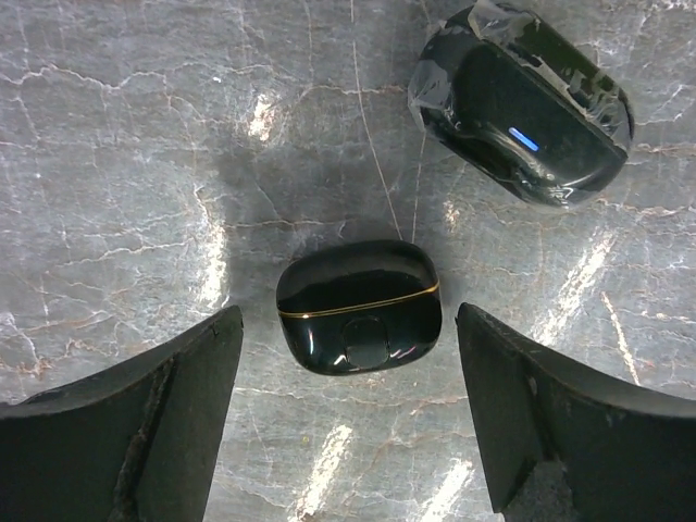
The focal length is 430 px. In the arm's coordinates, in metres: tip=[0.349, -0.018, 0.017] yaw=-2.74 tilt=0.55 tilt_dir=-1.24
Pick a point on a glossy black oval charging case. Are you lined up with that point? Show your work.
Glossy black oval charging case: pixel (359, 305)
Where the gripper would land: (349, 315)
Offset right in the image ≈ 0.002 m
Offset up in the image ≈ 0.011 m
Image right, in the arm's axes = (cos(yaw), sin(yaw)) = (cos(-2.74), sin(-2.74)) = (-0.920, -0.391)
Image up, in the arm's axes = (-sin(yaw), cos(yaw)) = (0.391, -0.920)
Move = offset right × image right + offset up × image up = 0.002 × (-0.920, -0.391) + 0.011 × (0.391, -0.920) = (0.002, -0.011) m
Target = tip + move = (0.349, -0.018) + (0.002, -0.011) = (0.351, -0.029) m
Length of the move = √(0.002² + (-0.011)²) = 0.011 m
Lined up (within 0.02 m)? 0.011 < 0.02, so yes
